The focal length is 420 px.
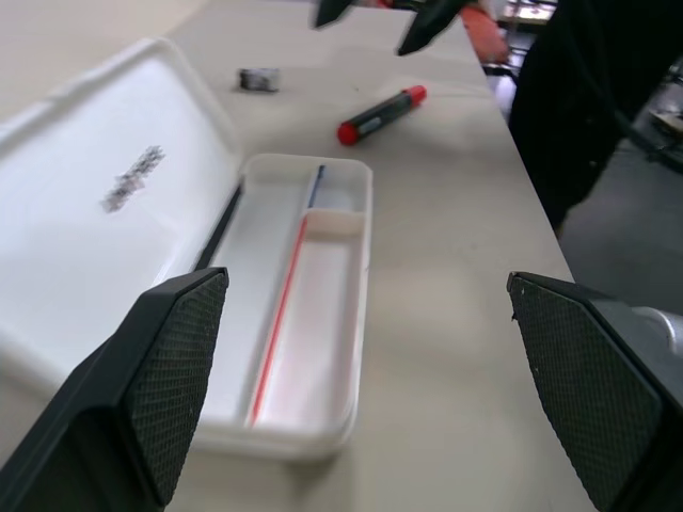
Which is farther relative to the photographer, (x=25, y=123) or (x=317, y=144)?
(x=317, y=144)

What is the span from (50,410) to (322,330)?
148mm

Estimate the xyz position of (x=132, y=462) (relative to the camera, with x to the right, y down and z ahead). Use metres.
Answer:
(-0.030, 0.030, 0.061)

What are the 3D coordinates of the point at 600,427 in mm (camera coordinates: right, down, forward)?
(42, 27, 67)

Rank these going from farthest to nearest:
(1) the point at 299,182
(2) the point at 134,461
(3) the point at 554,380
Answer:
(1) the point at 299,182 > (3) the point at 554,380 > (2) the point at 134,461

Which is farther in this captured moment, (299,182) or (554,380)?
(299,182)

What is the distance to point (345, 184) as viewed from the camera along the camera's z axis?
29.2 cm

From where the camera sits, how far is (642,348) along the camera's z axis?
6.3 cm

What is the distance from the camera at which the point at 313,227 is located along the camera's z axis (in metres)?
0.258

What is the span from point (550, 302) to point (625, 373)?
2.4 centimetres

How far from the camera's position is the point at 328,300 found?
215 millimetres

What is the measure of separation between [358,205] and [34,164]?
17.3 cm

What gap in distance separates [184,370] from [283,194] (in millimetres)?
219

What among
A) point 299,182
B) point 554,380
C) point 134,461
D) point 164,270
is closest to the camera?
point 134,461

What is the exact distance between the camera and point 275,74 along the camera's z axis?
41.7 cm

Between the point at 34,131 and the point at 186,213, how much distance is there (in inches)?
3.39

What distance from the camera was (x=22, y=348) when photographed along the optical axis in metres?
0.134

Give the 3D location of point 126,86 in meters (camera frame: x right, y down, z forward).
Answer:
(-0.108, -0.087, 0.211)

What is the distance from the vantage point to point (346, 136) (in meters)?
0.343

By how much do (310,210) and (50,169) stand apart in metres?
0.134

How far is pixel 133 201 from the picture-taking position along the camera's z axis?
200mm

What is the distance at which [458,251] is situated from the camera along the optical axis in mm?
254

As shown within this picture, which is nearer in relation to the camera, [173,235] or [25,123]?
[25,123]
